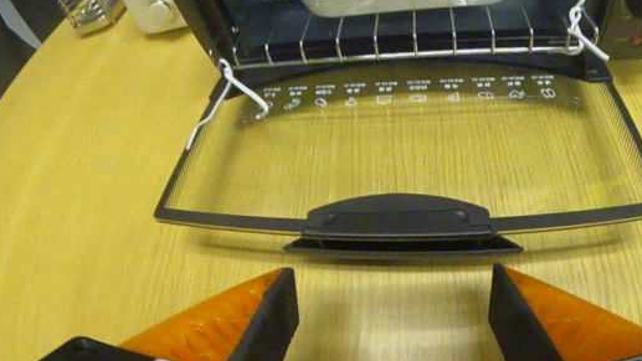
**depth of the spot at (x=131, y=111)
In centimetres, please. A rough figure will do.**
approximately 29 centimetres

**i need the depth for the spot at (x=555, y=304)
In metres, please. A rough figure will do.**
approximately 0.11 metres

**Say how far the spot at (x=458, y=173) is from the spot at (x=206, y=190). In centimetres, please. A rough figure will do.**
approximately 13 centimetres

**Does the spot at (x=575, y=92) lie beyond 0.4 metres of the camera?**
no

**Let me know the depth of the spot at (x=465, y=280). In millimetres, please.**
approximately 167 millimetres

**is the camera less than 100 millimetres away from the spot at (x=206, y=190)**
no

